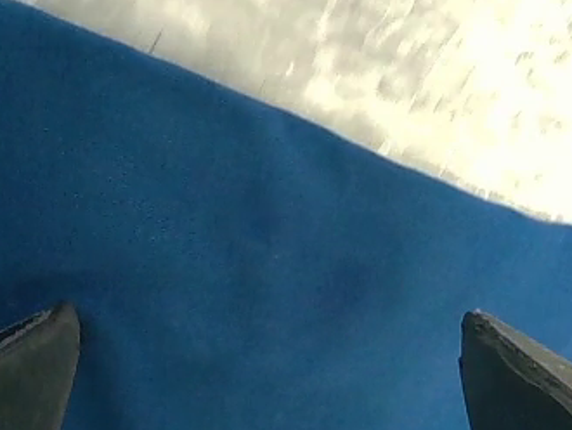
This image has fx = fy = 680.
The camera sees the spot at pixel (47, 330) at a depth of 13.2 cm.
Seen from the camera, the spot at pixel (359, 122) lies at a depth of 18.0 cm.
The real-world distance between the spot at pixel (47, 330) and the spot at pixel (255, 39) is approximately 8.0 cm.
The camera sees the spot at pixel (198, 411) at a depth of 17.2 cm.
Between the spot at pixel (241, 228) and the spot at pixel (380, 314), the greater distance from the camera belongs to the spot at pixel (380, 314).
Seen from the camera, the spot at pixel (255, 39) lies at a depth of 16.0 cm.
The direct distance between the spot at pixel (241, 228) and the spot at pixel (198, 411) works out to 4.9 cm.
